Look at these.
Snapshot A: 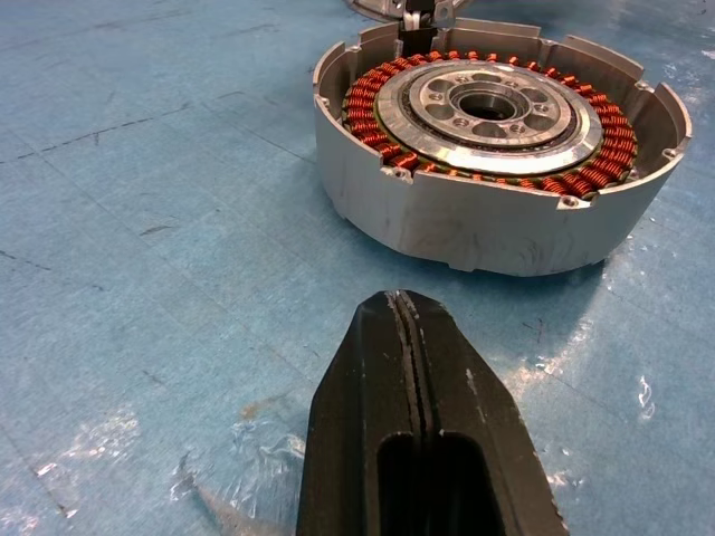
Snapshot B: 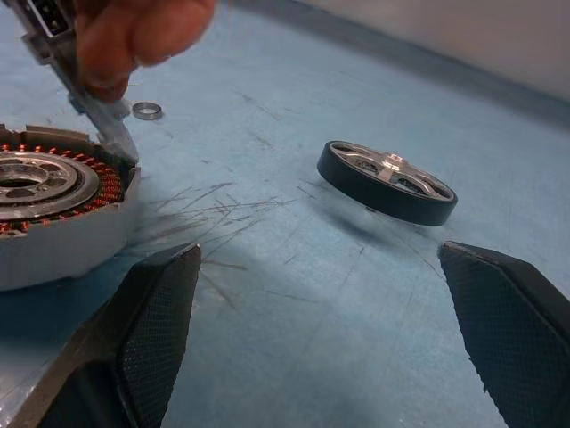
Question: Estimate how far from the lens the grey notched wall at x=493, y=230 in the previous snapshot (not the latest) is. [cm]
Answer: ~9.6 cm.

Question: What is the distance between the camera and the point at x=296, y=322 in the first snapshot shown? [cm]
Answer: ~10.4 cm.

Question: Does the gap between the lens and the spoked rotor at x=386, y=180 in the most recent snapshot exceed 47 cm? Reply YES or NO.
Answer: NO.

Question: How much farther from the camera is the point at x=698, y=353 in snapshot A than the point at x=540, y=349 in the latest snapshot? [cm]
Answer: 4.0 cm.

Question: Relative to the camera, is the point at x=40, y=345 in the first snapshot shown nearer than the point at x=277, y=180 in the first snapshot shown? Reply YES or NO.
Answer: YES.

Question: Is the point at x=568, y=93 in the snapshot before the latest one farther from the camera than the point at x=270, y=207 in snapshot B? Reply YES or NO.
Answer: NO.

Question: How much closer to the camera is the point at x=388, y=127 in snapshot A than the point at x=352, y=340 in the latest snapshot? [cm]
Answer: 3.5 cm.

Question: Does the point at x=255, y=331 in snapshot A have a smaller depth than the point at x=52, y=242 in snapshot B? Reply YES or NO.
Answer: YES.

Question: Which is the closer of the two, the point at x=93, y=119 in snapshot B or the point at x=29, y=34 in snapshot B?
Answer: The point at x=29, y=34 in snapshot B.

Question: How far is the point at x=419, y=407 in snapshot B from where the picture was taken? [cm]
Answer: ~13.6 cm.

